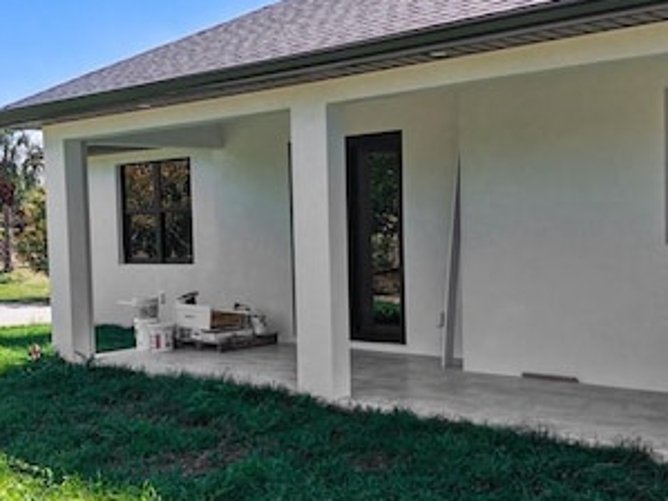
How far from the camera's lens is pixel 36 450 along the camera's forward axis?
6.25 meters

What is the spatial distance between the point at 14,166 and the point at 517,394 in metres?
35.3

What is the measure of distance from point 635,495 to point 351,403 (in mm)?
2692

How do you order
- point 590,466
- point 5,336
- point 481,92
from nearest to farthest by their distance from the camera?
point 590,466 < point 481,92 < point 5,336

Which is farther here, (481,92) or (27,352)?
(27,352)

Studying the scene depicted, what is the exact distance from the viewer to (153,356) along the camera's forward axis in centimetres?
968

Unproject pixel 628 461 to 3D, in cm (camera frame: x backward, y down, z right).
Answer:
(-538, 135, 188)

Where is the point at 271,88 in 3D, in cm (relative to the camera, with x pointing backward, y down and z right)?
(-743, -148, -58)

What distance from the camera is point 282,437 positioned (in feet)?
20.6

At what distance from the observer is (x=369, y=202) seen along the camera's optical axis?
32.3 feet

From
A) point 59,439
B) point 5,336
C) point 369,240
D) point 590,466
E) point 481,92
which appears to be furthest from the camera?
point 5,336

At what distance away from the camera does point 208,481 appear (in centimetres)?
531

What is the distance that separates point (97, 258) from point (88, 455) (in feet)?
28.1

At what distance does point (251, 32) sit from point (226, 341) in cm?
372

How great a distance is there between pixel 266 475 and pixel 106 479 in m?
1.10

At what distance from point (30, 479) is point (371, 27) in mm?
4158

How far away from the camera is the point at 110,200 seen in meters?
13.7

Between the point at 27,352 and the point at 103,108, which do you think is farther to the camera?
the point at 27,352

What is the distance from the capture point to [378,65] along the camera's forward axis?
6.53 metres

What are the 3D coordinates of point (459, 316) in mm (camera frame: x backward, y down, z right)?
(-8827, 693, 1322)

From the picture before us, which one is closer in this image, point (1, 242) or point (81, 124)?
point (81, 124)

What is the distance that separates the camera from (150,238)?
13209mm

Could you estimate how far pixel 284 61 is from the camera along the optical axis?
6608 millimetres
